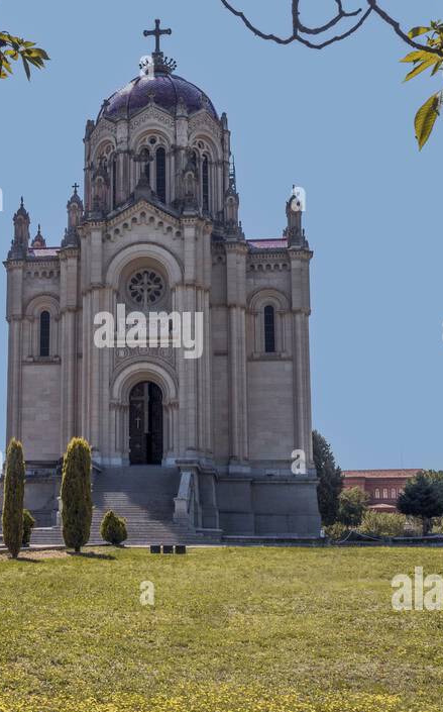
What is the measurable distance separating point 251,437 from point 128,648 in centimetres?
2923

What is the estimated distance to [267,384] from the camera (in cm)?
3991

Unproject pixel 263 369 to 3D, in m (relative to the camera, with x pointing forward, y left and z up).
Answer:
(40.13, -1.93, -0.63)

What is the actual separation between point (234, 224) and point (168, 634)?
3145 centimetres

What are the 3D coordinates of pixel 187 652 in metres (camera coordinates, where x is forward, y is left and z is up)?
(10.14, 0.42, -3.57)

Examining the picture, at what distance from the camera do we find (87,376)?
36742 mm

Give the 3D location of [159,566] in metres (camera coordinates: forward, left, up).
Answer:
(19.19, 1.41, -4.78)

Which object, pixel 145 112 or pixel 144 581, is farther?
pixel 145 112

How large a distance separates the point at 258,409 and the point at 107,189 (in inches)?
488

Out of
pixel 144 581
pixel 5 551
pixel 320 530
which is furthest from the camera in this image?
pixel 320 530

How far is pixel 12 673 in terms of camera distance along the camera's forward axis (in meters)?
8.66

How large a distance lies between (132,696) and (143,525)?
866 inches

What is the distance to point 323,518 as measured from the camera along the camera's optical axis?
54.3 metres

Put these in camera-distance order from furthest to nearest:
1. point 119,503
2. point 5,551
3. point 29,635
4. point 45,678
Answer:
point 119,503 → point 5,551 → point 29,635 → point 45,678

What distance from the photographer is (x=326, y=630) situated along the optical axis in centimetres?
1169

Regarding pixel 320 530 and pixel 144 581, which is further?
pixel 320 530

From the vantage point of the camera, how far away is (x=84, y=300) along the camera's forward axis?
37316 mm

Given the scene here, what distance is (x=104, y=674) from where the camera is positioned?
29.2ft

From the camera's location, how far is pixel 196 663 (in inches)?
378

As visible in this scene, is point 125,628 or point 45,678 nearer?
point 45,678

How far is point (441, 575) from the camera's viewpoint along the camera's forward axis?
17285mm

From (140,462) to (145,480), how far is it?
418 centimetres

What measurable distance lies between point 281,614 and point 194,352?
23676mm
